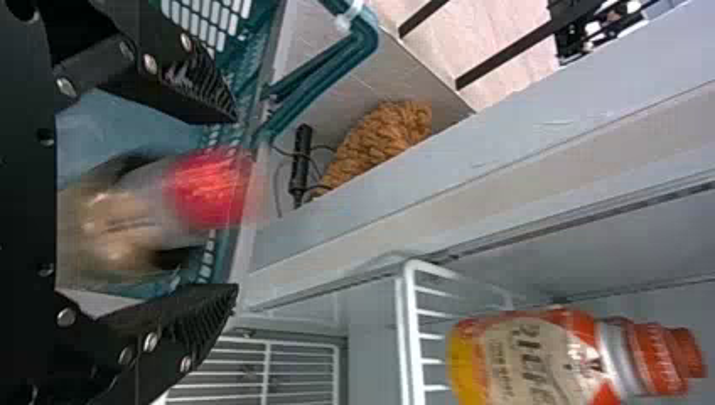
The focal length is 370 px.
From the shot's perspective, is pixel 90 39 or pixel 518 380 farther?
pixel 518 380

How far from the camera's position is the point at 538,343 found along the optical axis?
220 mm

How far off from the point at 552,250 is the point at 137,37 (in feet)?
0.965

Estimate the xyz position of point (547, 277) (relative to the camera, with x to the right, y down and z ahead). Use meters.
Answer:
(0.186, 0.078, 0.370)

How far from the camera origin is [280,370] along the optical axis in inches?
26.52

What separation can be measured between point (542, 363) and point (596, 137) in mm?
134

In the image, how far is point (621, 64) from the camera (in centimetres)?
15.9

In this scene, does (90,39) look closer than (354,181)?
Yes

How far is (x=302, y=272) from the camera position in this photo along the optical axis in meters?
0.335

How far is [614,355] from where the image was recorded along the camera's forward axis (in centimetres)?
20.1

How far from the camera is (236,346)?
627mm

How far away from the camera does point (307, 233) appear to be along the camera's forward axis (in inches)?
11.81

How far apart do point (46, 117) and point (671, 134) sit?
220mm

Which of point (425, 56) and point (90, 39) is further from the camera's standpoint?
point (425, 56)

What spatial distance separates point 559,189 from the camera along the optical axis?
0.665 feet

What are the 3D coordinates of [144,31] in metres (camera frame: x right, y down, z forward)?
(-0.071, -0.055, 0.118)

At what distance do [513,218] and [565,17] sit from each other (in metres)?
1.044

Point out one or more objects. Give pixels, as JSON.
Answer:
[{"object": "basket", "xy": [221, 134]}]
